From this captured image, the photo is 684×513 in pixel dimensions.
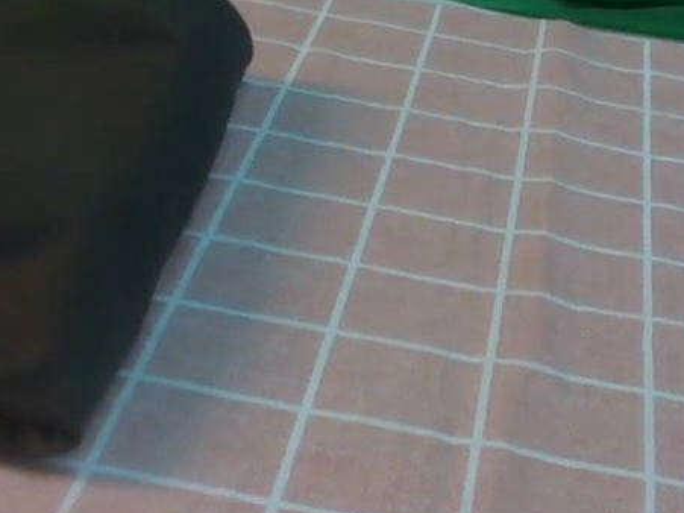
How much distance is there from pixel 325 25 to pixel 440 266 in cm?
21.7

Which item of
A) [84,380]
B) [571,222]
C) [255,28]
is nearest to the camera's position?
[84,380]

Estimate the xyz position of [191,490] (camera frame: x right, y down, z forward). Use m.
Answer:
(-0.040, 0.062, 0.360)

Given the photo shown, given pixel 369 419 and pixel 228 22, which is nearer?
pixel 369 419

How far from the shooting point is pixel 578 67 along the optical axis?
631 millimetres

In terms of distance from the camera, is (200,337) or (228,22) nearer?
(200,337)

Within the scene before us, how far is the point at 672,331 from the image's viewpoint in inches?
17.48

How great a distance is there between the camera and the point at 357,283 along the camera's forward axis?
17.88 inches

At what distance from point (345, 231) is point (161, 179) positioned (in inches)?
2.60

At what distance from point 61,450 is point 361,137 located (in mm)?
227

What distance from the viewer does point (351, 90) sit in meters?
0.590

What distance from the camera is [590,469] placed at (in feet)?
1.243

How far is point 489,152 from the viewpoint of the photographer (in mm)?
547

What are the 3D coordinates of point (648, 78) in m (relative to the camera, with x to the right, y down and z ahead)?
(0.139, -0.081, 0.627)

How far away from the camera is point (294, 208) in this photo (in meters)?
0.494

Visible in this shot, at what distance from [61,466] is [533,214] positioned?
21.2cm

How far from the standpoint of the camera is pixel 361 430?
0.387m

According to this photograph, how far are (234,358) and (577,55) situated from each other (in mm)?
297

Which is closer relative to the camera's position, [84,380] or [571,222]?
[84,380]

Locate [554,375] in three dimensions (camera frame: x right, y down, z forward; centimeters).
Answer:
(6.5, 3.6, 41.8)

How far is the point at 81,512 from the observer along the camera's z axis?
350mm

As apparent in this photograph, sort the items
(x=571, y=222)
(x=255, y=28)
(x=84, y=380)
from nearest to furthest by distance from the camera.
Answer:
(x=84, y=380), (x=571, y=222), (x=255, y=28)

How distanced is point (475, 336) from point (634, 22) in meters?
0.293
